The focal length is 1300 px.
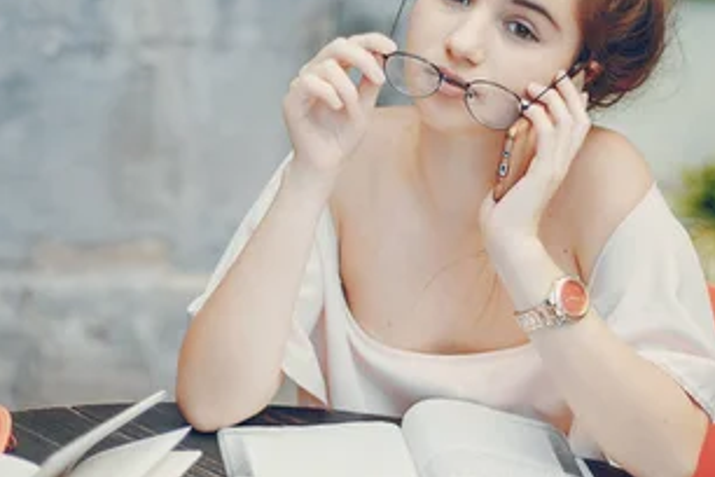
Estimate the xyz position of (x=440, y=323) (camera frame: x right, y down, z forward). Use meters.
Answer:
(0.13, 0.14, 2.08)

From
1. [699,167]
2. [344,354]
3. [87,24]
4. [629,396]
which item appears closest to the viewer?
[629,396]

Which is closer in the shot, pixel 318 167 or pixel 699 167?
pixel 318 167

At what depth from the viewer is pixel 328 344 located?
209 cm

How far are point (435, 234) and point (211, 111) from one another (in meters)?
1.53

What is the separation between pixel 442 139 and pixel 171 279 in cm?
164

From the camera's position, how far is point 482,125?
1.86 meters

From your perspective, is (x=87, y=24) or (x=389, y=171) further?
(x=87, y=24)

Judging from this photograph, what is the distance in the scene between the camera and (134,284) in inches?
140

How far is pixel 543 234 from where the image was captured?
2.05 metres

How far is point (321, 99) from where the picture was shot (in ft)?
6.07

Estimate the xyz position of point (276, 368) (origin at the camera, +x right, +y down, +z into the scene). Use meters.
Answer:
(-0.12, 0.19, 1.86)

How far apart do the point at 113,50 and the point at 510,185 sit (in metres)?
1.71

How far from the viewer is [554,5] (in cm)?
183

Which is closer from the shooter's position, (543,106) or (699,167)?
(543,106)

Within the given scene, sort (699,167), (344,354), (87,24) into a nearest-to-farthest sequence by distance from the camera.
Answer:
(344,354) < (87,24) < (699,167)

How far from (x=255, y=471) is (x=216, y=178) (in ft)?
6.71

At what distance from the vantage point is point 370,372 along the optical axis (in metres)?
2.07

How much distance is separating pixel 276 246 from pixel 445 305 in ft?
1.14

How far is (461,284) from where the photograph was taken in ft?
6.88

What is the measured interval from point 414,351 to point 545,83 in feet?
1.56

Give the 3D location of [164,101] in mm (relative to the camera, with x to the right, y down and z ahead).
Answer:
(-512, -362, 3487)

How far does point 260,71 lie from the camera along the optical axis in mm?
3508
